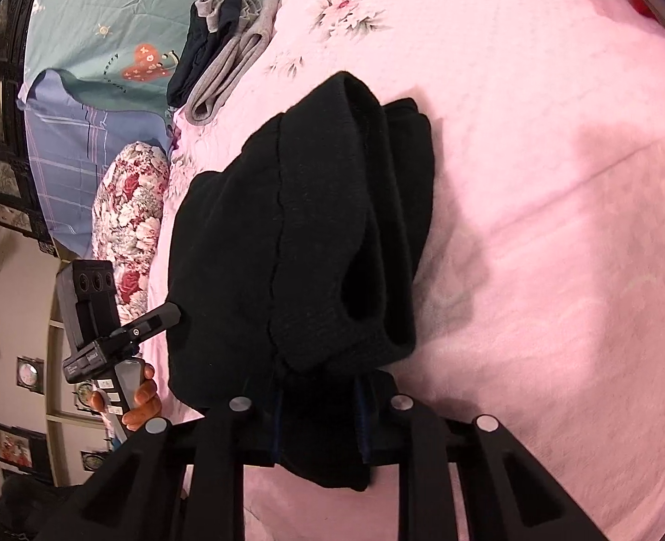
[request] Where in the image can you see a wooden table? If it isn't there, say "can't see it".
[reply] can't see it
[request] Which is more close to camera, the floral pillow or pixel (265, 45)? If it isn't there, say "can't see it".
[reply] pixel (265, 45)
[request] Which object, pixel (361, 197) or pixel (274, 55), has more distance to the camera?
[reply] pixel (274, 55)
